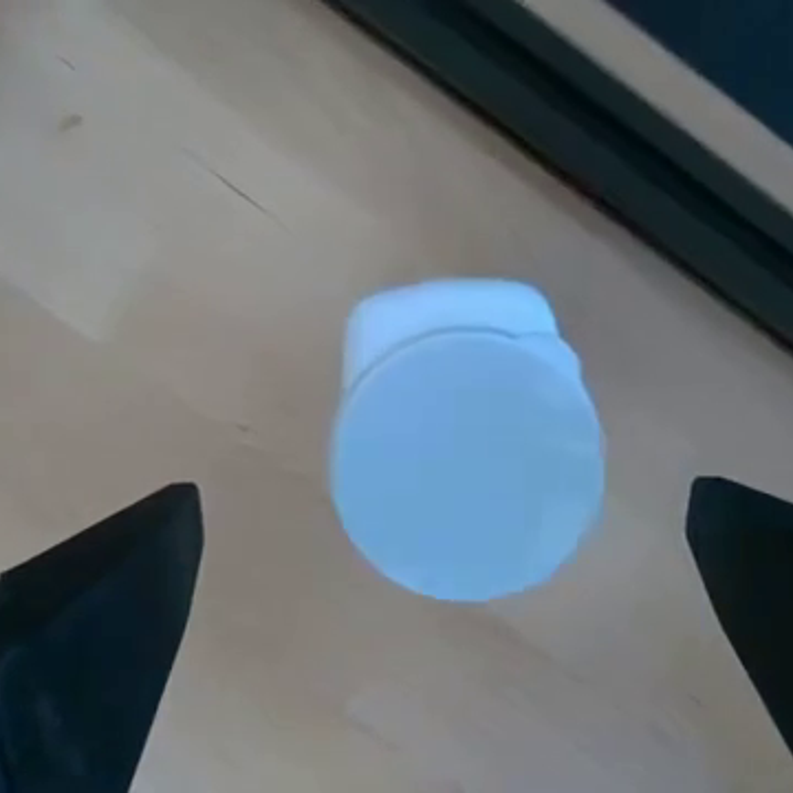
Q: In this image, is the white-capped bottle at (470, 468) less than 0.03 m from the tips of the fingers?
a) No
b) Yes
A: b
